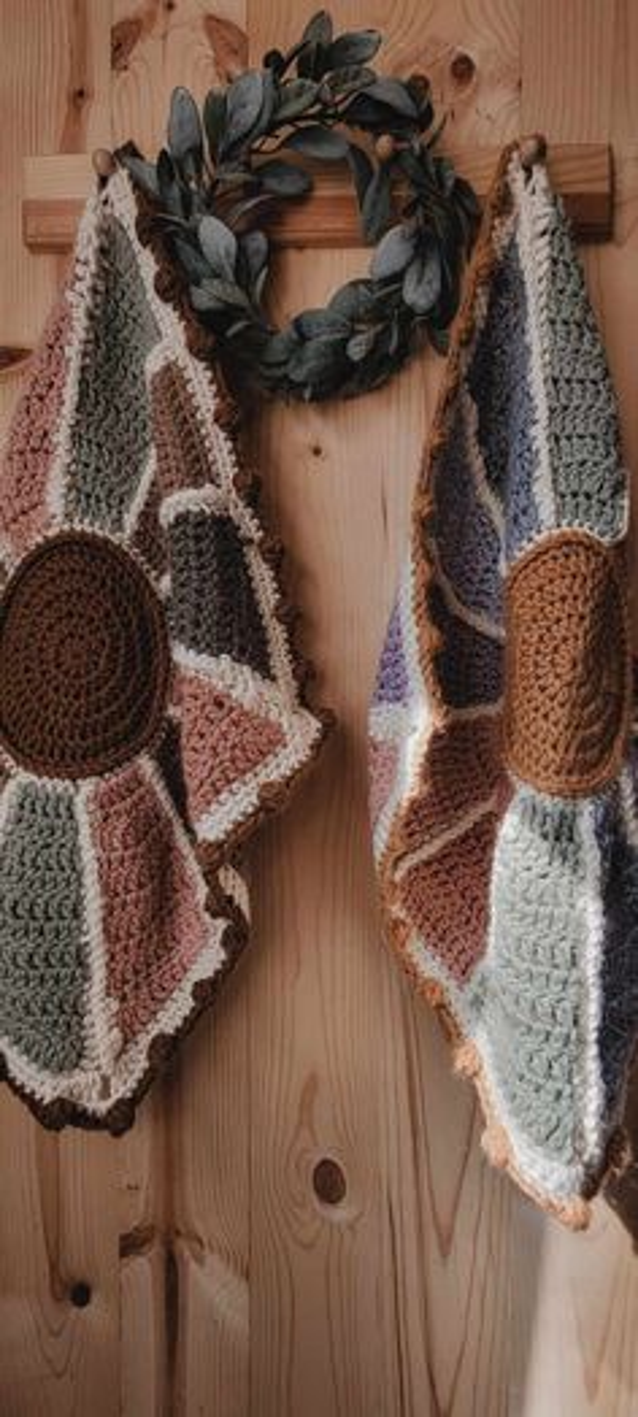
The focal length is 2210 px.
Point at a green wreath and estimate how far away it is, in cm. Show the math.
Position in the image: (255, 177)
Edge pixels: (271, 50), (360, 393)
Size in the image = sqrt((360 - 271)**2 + (393 - 50)**2) = 354 px
Real size ~ 27.3 cm
Depth = focal length * real size / size in the image = 2210 * 27.3 / 354 = 170.4 cm
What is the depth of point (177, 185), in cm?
171.5
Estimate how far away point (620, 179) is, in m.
1.709
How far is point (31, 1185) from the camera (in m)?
1.912
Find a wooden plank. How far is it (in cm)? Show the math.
Position in the image: (325, 204)
Edge pixels: (22, 209), (606, 187)
Size in the image = sqrt((606 - 22)**2 + (209 - 187)**2) = 584 px
Real size ~ 45.8 cm
Depth = focal length * real size / size in the image = 2210 * 45.8 / 584 = 173.3 cm
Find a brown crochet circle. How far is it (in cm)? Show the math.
Position in the image: (566, 663)
Edge pixels: (563, 793), (569, 531)
Size in the image = sqrt((569 - 563)**2 + (793 - 531)**2) = 262 px
Real size ~ 18.7 cm
Depth = focal length * real size / size in the image = 2210 * 18.7 / 262 = 157.7 cm
